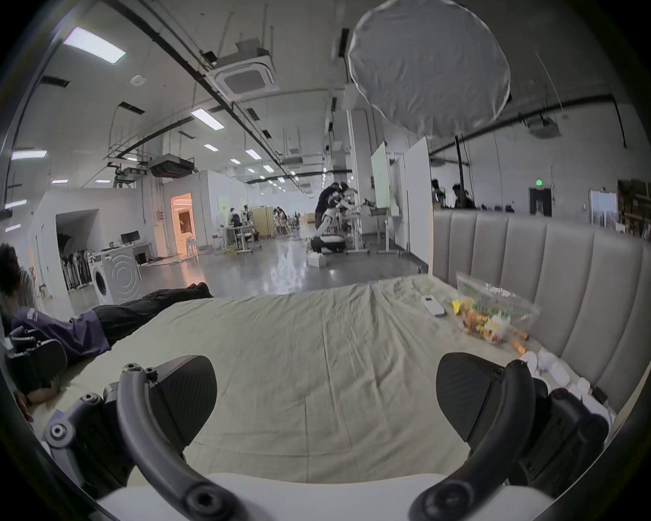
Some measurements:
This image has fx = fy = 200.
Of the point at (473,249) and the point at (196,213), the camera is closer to the point at (473,249).
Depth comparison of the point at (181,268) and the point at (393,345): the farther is the point at (181,268).
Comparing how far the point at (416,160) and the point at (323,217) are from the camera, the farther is the point at (323,217).
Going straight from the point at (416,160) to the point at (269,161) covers 6.16 metres.
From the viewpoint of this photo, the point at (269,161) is 6.96 metres away.
